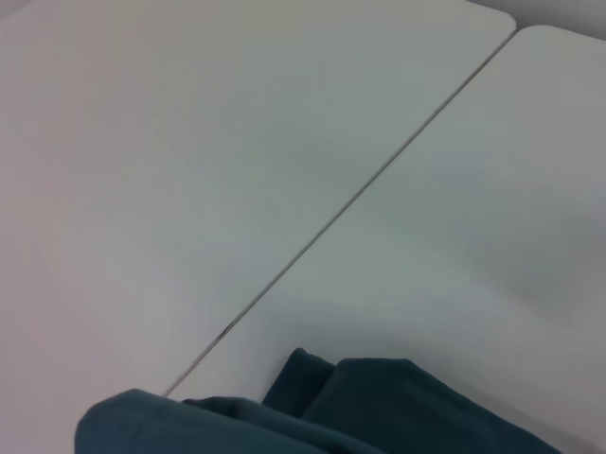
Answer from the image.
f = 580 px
(1) camera to the surface at 423,362 distance pls
Answer in mm. Digits only.
Solution: 397
(2) Please determine how far apart the shirt @ 379,416 and the surface at 436,272 are. Answer in mm. Digits only.
Solution: 127
(3) Calculate the distance from the surface at 176,313 to the surface at 423,362. Answer in mm. Digits only.
Solution: 191
(4) Find the distance between the surface at 274,312 and the surface at 317,43. Answer in mm. Digits only.
Solution: 347
(5) Estimate depth: the shirt @ 379,416. Answer in mm. Digits only.
Solution: 361
(6) The surface at 306,271: more than 800 millimetres from the lens or not? True or false?
Solution: false
(7) Please tell me whether the surface at 317,43 or the surface at 274,312 is farther from the camera.
Solution: surface at 317,43
(8) In this picture, how far from the camera is the surface at 460,179, in mm? Digits only.
Solution: 494
